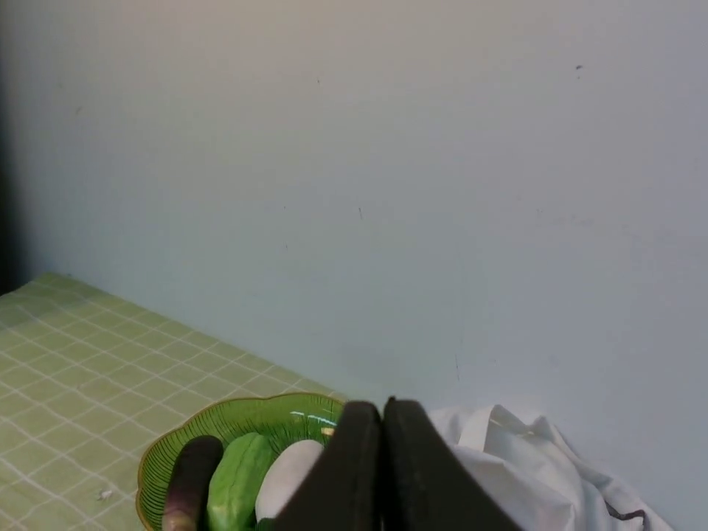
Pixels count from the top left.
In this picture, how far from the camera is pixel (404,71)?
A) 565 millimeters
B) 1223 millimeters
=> A)
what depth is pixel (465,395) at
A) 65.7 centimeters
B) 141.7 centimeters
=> A)
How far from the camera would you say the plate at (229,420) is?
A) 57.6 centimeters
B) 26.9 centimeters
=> A)
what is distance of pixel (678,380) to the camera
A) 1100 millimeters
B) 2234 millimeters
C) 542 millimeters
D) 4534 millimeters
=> C)
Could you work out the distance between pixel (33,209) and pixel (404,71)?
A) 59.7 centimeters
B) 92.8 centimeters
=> A)
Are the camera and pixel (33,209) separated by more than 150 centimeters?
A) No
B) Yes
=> A)
